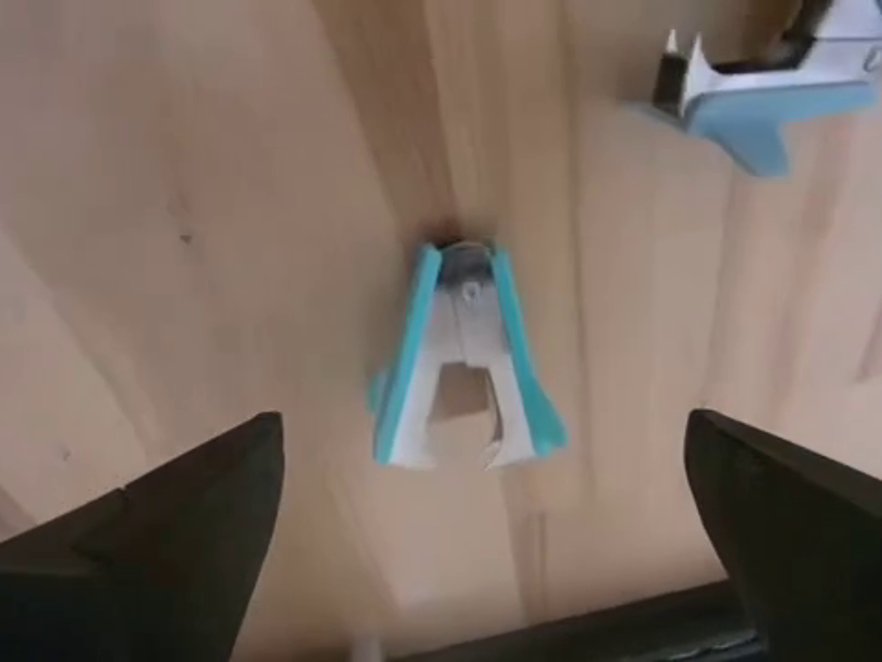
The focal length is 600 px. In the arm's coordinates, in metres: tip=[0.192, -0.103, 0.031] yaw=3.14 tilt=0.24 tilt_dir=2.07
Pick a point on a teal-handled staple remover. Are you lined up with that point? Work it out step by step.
Teal-handled staple remover: at (730, 102)
Where the gripper would land: (463, 342)
Error right in the image ≈ 0.043 m
Error up in the image ≈ 0.053 m
Image right, in the arm's axes = (cos(yaw), sin(yaw)) = (cos(3.14), sin(3.14)) = (-1.000, 0.002)
Image up, in the arm's axes = (-sin(yaw), cos(yaw)) = (-0.002, -1.000)
Move = error right · image right + error up · image up = 0.043 · (-1.000, 0.002) + 0.053 · (-0.002, -1.000) = (-0.043, -0.053) m
Target = tip + move = (0.192, -0.103) + (-0.043, -0.053) = (0.149, -0.156) m
Distance to move = √((-0.043)² + (-0.053)²) = 0.068 m
Lined up (within 0.02 m)? 0.068 ≥ 0.02, so no
